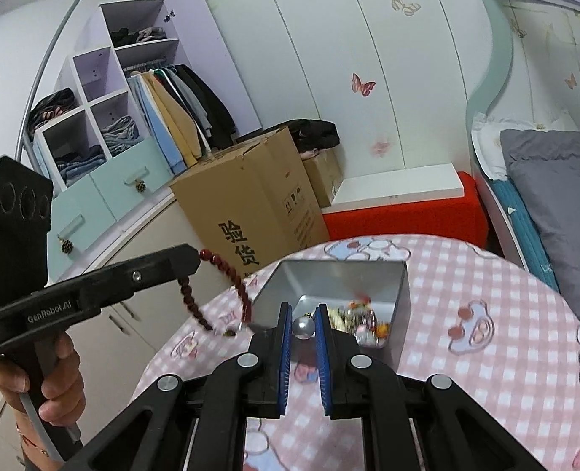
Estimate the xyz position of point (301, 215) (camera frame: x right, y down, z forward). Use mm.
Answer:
(43, -78, 1010)

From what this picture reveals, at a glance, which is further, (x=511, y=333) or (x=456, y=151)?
(x=456, y=151)

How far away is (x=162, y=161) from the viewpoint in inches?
42.22

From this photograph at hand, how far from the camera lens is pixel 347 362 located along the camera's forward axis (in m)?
0.076

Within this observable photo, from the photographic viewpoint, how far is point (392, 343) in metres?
0.176

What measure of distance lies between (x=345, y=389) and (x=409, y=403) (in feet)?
0.067

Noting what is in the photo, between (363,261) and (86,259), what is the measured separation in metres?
0.986

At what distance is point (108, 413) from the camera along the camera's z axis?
2.003 feet

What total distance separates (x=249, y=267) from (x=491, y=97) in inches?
54.98

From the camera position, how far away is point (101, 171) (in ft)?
2.678

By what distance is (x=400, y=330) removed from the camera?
0.667ft

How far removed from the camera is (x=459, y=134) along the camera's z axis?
103.9 centimetres

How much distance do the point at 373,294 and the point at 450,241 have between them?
0.138 metres

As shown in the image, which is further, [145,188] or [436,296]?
[145,188]

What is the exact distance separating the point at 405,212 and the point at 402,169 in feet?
1.203

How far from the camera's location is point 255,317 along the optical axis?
250 millimetres

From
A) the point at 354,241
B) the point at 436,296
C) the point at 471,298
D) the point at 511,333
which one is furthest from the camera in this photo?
the point at 354,241

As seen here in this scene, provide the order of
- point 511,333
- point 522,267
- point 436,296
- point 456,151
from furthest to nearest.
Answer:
point 456,151 → point 522,267 → point 436,296 → point 511,333

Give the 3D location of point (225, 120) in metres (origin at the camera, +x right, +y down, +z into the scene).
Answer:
(-0.353, -0.625, 1.297)

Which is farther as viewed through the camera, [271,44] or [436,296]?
[271,44]

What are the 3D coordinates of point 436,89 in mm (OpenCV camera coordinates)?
(684, -709, 960)

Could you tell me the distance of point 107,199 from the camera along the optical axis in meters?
0.846

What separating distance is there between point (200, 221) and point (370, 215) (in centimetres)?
73.5
